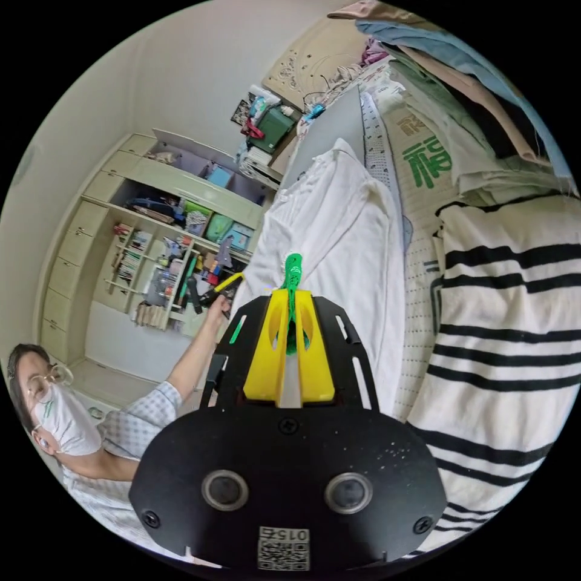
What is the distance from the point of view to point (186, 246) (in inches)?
90.33

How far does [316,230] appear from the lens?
1.222 ft

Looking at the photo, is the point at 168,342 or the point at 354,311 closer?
the point at 354,311

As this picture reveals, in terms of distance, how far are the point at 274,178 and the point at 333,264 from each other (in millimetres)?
2438

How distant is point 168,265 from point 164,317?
88.5cm

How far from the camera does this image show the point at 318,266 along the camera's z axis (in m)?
0.32

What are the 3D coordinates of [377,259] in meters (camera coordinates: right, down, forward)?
(0.125, -0.048, 0.215)

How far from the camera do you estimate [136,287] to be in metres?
2.19

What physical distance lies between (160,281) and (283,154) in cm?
242.0

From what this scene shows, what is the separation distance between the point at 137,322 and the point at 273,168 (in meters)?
2.86

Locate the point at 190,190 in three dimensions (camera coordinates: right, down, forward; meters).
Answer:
(-1.587, -1.685, 2.206)

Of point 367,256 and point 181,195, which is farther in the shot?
point 181,195

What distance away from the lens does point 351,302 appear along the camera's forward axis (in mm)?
233

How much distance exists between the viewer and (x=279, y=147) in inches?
68.39

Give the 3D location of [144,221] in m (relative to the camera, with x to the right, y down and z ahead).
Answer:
(-2.195, -1.112, 1.889)

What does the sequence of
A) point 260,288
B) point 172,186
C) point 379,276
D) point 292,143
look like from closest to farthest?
point 379,276, point 260,288, point 292,143, point 172,186

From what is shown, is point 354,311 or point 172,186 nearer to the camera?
point 354,311

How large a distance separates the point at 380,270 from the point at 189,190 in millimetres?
3117

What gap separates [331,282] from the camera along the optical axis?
28.0 cm

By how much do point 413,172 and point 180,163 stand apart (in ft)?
12.08

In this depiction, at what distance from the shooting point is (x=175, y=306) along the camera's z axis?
7.023 ft

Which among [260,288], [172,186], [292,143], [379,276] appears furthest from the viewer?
[172,186]

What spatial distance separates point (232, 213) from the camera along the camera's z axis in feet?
8.58
